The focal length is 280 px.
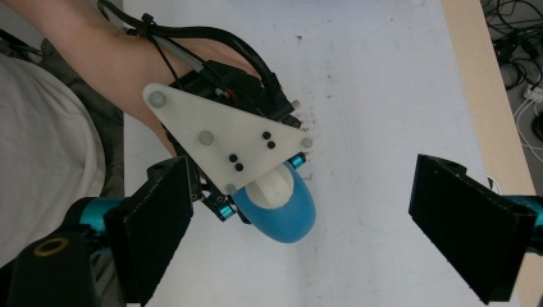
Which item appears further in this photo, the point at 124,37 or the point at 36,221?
the point at 36,221

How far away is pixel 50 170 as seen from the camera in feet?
1.117

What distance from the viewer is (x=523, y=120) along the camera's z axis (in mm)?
1157

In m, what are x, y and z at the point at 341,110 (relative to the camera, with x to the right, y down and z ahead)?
(0.102, -0.062, 0.404)

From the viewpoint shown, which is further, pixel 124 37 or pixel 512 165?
pixel 512 165

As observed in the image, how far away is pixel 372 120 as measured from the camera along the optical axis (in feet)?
1.327

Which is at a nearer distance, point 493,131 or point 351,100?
point 351,100

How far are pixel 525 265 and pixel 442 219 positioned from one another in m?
0.441

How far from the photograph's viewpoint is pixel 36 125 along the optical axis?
34.2 centimetres

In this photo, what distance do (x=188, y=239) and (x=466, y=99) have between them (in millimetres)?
455

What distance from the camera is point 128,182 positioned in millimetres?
364

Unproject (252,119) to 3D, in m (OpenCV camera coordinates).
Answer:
(-0.010, -0.018, 0.151)

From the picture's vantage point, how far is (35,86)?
14.49 inches

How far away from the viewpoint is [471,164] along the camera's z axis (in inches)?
15.87

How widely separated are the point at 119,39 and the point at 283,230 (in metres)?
0.187

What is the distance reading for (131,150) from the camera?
37.1cm

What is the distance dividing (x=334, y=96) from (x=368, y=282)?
257 mm

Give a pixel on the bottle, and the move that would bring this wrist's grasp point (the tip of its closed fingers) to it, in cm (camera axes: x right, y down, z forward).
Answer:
(284, 214), offset (0.2, 4.0, 9.8)
